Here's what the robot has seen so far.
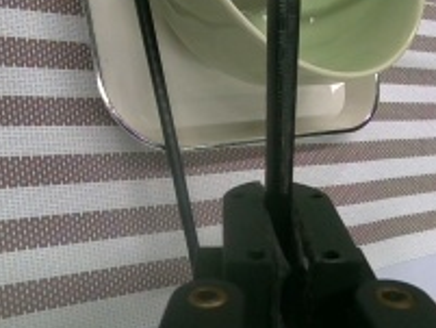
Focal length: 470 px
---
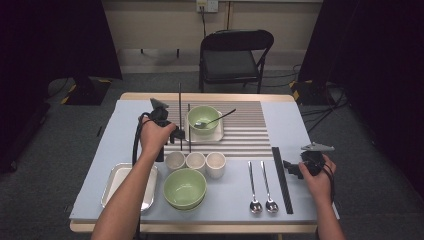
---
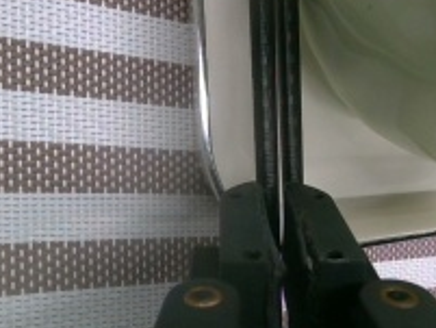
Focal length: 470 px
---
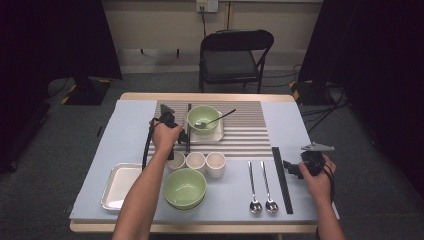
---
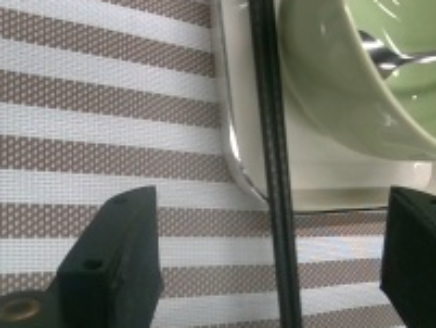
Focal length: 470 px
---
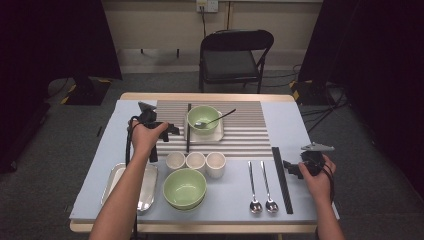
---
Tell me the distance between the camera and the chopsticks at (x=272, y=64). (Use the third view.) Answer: It's 9.3 cm away.
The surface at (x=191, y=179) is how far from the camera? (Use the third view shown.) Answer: Close to 12.5 cm.
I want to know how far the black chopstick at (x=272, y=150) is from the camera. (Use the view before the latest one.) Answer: Close to 18.4 cm.
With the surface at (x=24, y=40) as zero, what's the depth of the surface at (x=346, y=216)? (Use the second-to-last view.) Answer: It's 5.9 cm deeper.
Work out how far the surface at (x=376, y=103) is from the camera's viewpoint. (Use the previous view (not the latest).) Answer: About 16.1 cm.
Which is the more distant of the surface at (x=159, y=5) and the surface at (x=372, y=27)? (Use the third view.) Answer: The surface at (x=159, y=5) is the more distant one.
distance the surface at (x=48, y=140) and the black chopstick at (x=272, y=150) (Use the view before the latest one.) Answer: Around 8.2 cm.
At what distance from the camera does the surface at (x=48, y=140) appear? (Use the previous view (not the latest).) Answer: It's about 16.4 cm away.
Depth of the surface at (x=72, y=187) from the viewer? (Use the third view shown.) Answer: 11.0 cm from the camera.
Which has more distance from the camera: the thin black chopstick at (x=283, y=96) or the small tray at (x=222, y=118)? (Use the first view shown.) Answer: Looks like the small tray.
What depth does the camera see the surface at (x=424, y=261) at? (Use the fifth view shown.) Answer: 8.7 cm or so.
